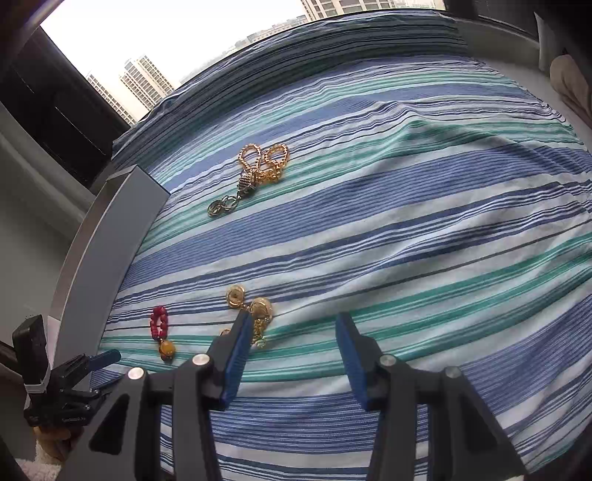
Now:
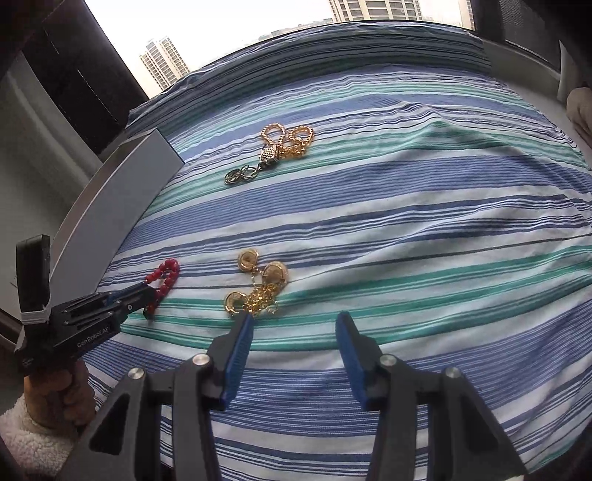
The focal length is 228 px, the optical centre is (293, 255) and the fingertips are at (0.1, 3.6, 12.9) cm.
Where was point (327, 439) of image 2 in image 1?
[322, 456]
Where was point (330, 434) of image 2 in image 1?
[325, 451]
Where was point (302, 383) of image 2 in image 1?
[295, 409]
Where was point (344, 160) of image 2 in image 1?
[320, 179]
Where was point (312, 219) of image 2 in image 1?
[291, 250]
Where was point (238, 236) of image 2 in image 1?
[225, 272]
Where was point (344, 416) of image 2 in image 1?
[335, 435]
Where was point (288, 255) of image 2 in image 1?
[272, 289]
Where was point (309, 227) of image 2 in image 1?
[289, 259]
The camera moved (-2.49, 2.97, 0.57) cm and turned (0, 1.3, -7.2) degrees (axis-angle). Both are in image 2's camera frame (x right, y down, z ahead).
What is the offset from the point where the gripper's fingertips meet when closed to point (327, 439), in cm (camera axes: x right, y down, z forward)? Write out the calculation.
In image 1: (322, 456)
Lens distortion: too large to triangulate
Depth by eye ≈ 12.0 cm
Right of the camera ≈ 2.4 cm
Down from the camera ≈ 13.0 cm
From the fingertips = (right, down, depth) - fingertips = (2.4, 13.0, 12.0) - (0.1, 3.6, 12.9) = (2.3, 9.4, -0.9) cm
Between the fingers? no
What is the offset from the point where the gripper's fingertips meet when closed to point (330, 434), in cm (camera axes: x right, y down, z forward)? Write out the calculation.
In image 1: (325, 451)
Lens distortion: too large to triangulate
Depth by eye ≈ 12.2 cm
Right of the camera ≈ 2.6 cm
Down from the camera ≈ 12.7 cm
From the fingertips = (right, down, depth) - fingertips = (2.6, 12.7, 12.2) - (0.1, 3.6, 12.9) = (2.5, 9.1, -0.7) cm
Between the fingers? no
